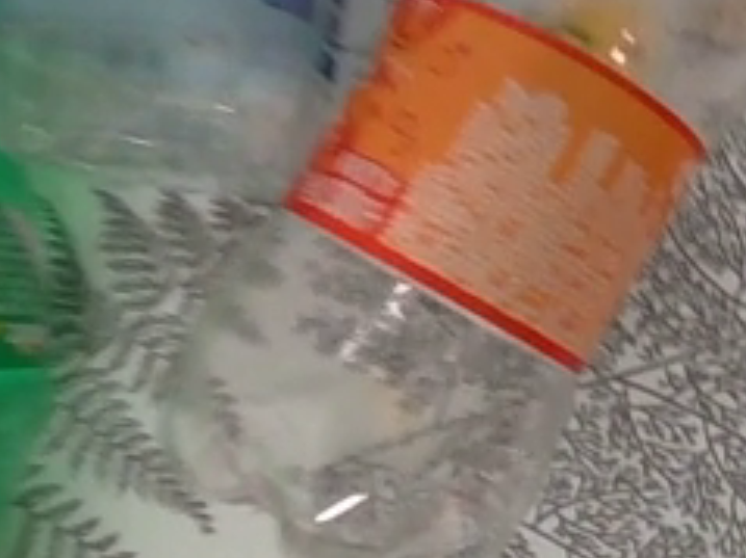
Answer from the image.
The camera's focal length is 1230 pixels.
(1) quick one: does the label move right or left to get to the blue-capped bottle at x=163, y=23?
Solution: left
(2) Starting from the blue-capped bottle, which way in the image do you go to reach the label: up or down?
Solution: down
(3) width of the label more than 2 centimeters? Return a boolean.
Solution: true
